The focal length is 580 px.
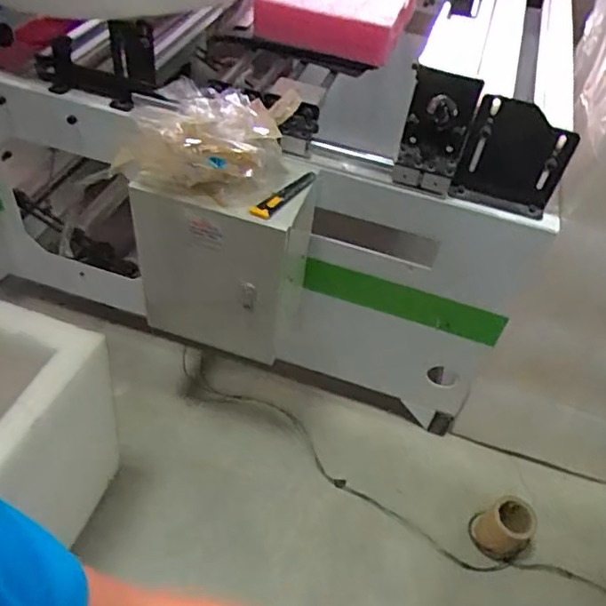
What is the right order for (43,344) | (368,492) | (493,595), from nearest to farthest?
(43,344)
(493,595)
(368,492)

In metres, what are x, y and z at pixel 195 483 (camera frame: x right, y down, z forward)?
(-0.278, 0.469, 1.507)

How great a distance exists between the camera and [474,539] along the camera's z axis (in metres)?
1.39

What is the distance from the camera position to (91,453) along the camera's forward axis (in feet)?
3.86

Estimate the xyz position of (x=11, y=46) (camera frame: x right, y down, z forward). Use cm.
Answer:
(-60.5, -53.3, 120.9)

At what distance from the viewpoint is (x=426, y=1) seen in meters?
1.17

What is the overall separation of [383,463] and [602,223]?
0.80m

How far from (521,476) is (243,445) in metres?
0.72

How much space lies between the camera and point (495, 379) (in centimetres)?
137.1

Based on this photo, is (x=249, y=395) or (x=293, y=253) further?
(x=249, y=395)

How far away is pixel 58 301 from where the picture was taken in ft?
5.72

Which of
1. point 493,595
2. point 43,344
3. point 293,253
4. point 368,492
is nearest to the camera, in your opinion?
point 43,344

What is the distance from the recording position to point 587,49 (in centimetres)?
124.5

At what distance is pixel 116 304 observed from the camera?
1.65m

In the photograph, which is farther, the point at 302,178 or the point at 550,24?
the point at 550,24

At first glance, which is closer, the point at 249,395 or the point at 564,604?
the point at 564,604

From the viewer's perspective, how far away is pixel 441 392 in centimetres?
145.2

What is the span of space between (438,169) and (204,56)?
622mm

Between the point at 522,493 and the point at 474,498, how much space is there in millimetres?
119

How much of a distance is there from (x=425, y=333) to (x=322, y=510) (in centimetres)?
52.6

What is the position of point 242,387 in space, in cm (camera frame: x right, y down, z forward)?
(-16.1, 22.5, 154.1)

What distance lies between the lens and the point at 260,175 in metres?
1.02

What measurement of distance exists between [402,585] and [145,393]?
2.676 feet
